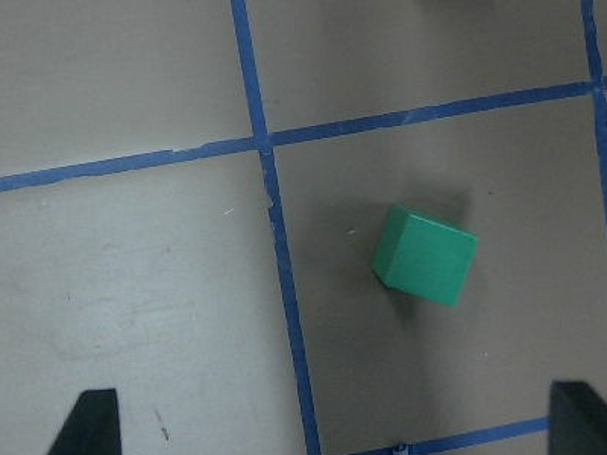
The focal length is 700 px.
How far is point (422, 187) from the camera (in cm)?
49.6
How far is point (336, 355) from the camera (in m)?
0.500
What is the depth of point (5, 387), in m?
0.488
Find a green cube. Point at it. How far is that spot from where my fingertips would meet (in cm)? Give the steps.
Where the fingertips would meet: at (328, 400), depth ≈ 16.0 cm
Green cube: at (424, 258), depth ≈ 44.6 cm
Forward = object depth - fingertip depth = 44.6 - 16.0 = 28.6 cm
Right of the fingertips ≈ 8.2 cm
Down from the fingertips ≈ 1.2 cm
Straight-line distance = sqrt(forward^2 + right^2 + down^2) = sqrt(28.6^2 + 8.2^2 + 1.2^2) = 29.8 cm
